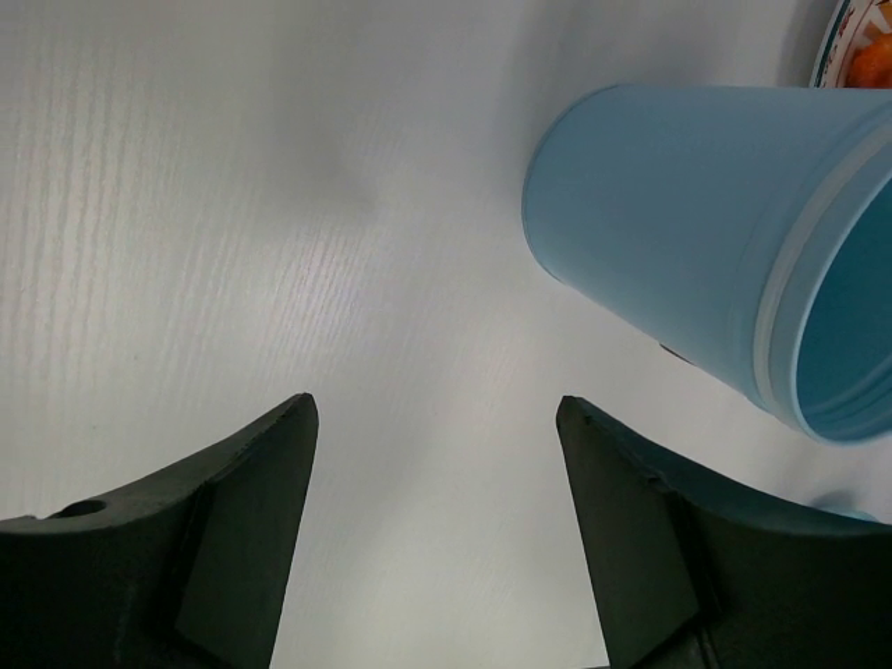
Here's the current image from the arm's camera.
For alignment with the plate at (x=859, y=21), is a left correction of the hand required? Answer in JSON.
Answer:
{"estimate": false}
How far in the gripper's pointing direction does the plate at (x=859, y=21) lie beyond the fingertips, in millimeters? A rough figure will do. Answer in JSON.
Answer:
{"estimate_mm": 229}
